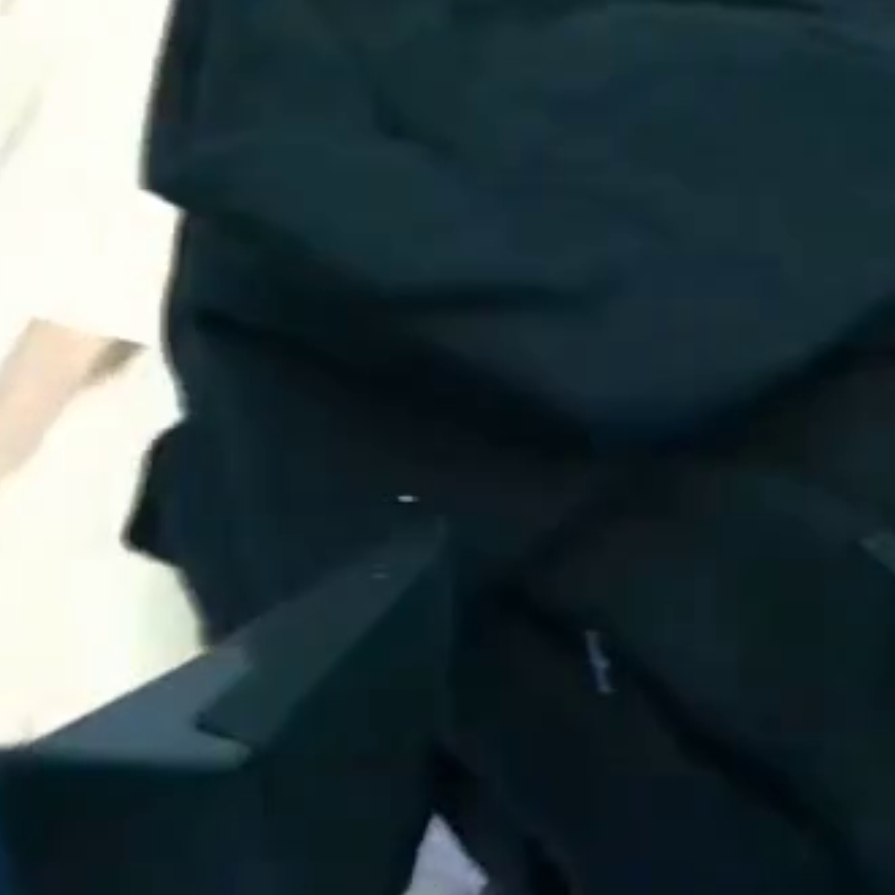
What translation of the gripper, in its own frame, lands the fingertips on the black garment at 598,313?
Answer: left: 0.6 cm, then up: 2.9 cm, then forward: 2.5 cm
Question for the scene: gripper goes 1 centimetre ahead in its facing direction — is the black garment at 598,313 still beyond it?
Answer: yep
